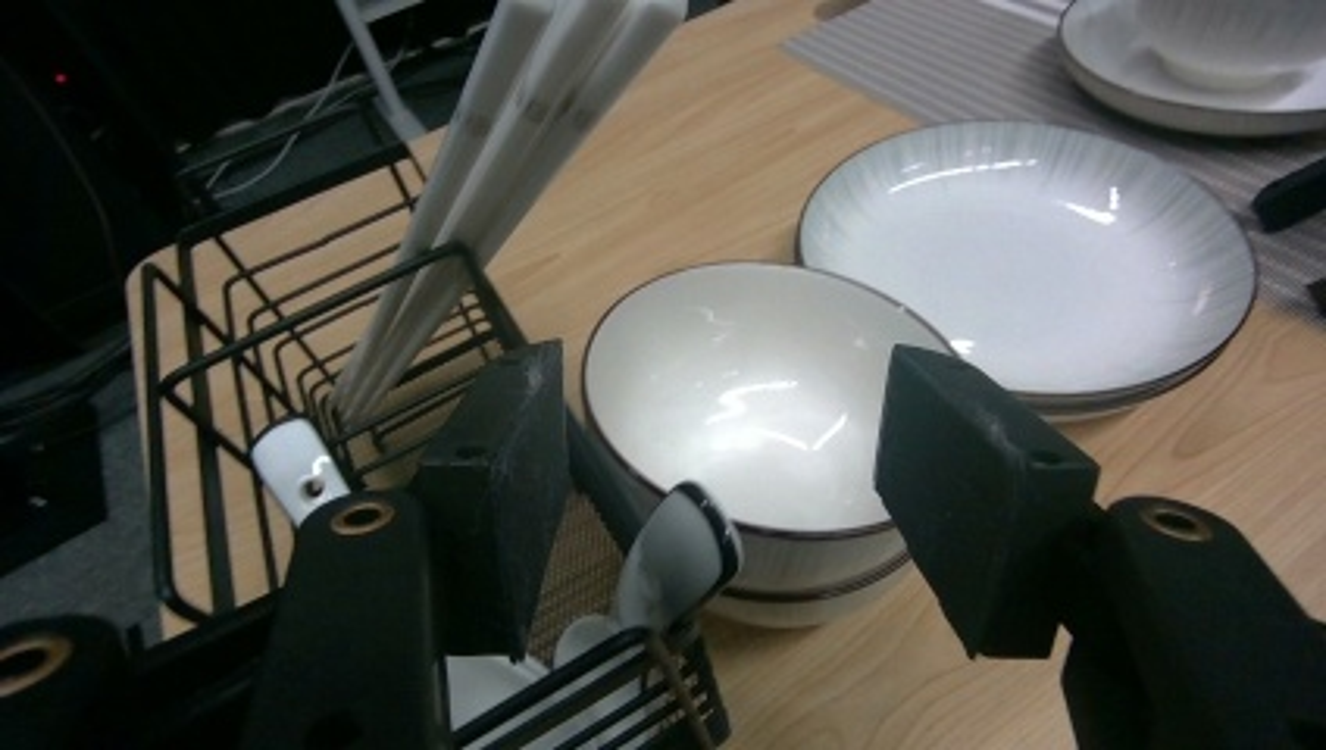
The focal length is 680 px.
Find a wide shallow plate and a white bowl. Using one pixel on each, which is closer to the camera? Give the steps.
Wide shallow plate: at (1024, 226), depth: about 33.2 cm
White bowl: at (739, 354), depth: about 23.3 cm
Comparison: 23.3 < 33.2
Answer: white bowl
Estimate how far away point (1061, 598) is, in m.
0.07
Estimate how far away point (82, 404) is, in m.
1.20
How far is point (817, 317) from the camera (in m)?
0.24
